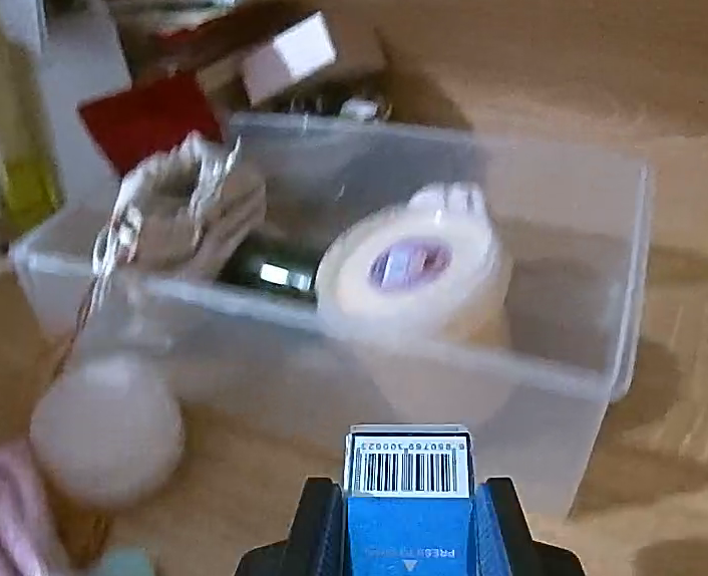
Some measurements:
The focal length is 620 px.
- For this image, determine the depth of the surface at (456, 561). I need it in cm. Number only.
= 10.6
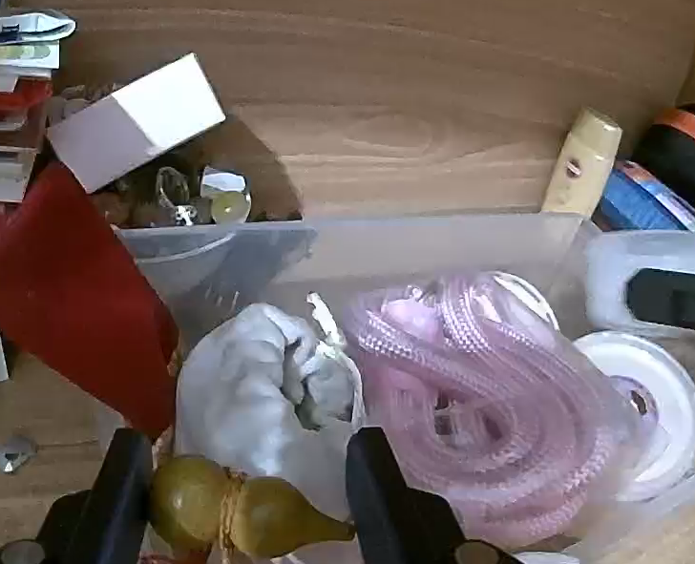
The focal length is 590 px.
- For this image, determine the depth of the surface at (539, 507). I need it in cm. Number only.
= 14.0
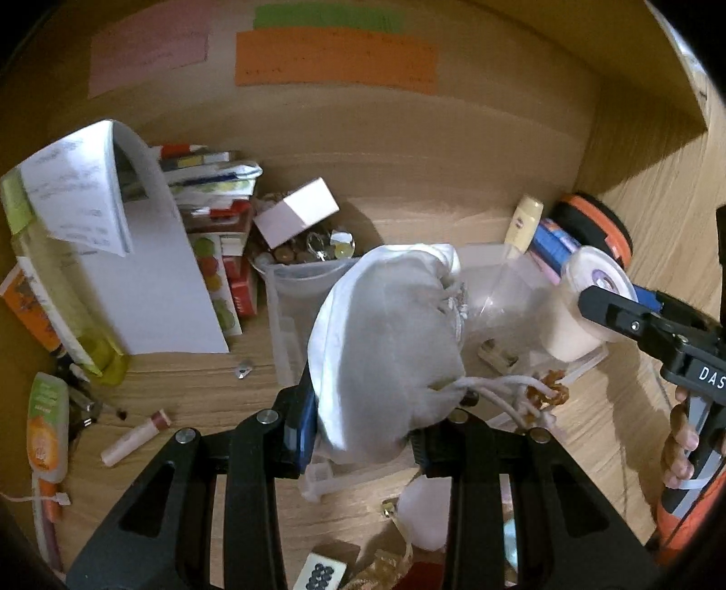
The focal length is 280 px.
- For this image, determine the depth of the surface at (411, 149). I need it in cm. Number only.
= 28.9
